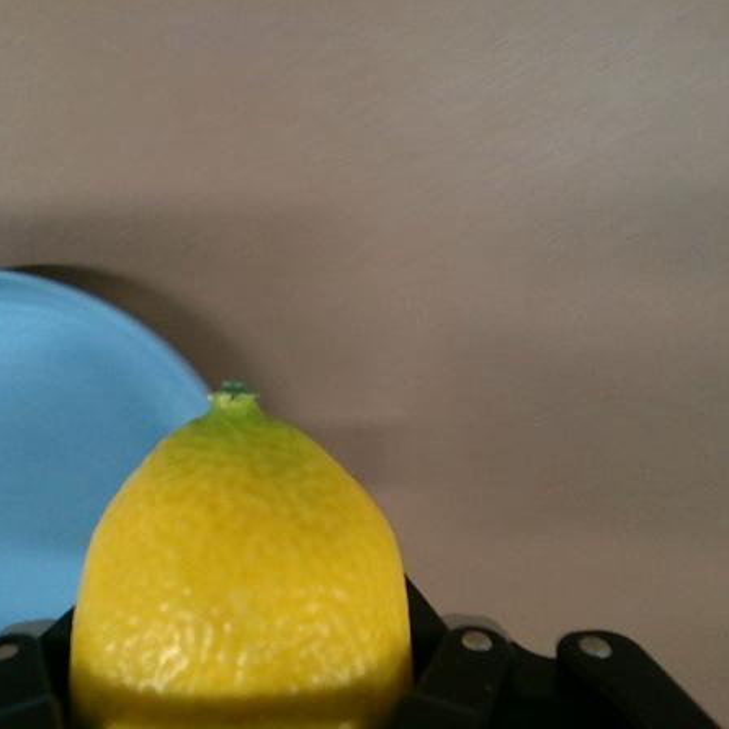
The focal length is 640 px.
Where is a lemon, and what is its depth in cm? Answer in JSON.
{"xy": [242, 602], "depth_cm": 9.2}
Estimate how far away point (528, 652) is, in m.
0.107
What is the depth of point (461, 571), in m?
0.274
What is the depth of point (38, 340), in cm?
23.4
